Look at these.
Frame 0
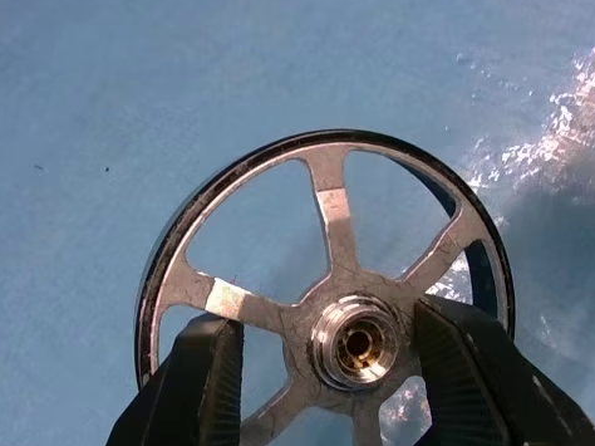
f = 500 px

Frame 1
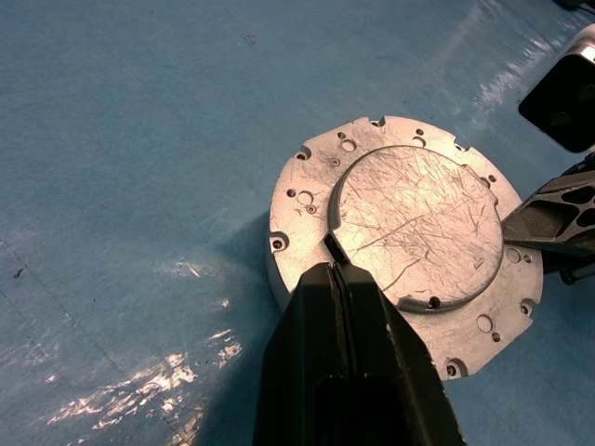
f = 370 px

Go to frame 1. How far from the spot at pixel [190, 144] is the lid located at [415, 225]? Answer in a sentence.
My estimate is 10.0 cm.
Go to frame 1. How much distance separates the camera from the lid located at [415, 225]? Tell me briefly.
11.2 cm from the camera.
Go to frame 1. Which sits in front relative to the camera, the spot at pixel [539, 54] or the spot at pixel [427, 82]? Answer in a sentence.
I'd say the spot at pixel [427, 82].
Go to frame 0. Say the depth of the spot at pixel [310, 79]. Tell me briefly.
Estimated at 24.6 cm.
